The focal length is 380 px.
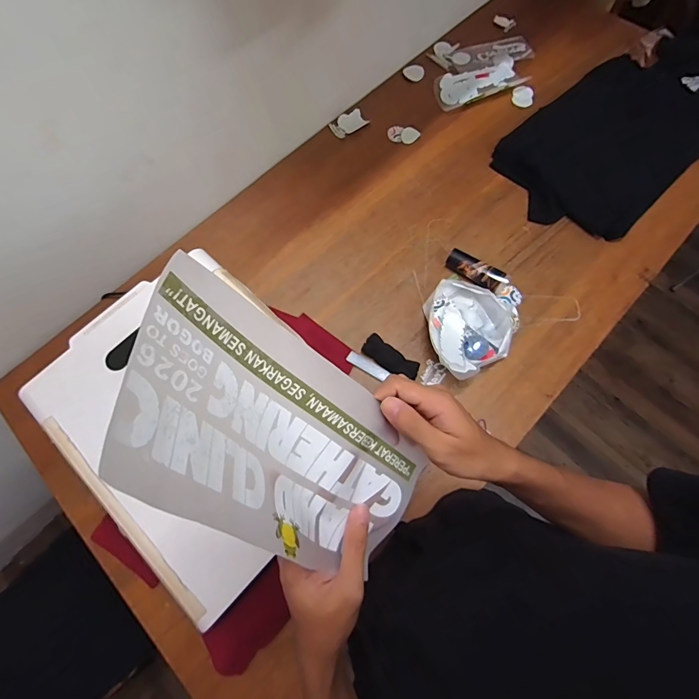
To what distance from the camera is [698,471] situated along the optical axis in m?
1.51

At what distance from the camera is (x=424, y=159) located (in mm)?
1031

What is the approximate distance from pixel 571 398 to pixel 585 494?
1431 millimetres

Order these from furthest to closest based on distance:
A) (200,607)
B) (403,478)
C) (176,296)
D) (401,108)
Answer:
(401,108), (200,607), (403,478), (176,296)

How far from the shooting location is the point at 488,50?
1153 mm

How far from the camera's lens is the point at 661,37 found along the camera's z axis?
1117 mm

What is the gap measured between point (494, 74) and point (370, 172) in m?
0.51

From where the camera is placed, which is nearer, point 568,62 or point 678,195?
point 678,195

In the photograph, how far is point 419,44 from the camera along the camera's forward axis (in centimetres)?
111.3

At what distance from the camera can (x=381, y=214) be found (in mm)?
975

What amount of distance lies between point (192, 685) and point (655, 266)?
1273 millimetres

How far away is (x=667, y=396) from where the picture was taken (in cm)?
159.5

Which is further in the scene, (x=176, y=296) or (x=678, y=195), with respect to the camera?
(x=678, y=195)

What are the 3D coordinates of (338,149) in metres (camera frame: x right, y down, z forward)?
(-0.030, -0.553, 1.047)

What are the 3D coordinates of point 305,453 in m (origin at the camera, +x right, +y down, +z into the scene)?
(-0.034, 0.080, 0.293)

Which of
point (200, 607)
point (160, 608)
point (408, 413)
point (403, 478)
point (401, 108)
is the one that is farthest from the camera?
point (401, 108)

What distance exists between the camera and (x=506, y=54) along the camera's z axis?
3.745 ft

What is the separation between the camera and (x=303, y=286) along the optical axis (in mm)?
903

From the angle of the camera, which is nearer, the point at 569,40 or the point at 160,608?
the point at 160,608

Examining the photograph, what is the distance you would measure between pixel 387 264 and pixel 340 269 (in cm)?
11.4

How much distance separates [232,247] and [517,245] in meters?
0.70

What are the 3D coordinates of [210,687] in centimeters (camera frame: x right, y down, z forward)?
(-23.8, 57.4, 64.9)

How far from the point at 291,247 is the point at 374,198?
258 millimetres
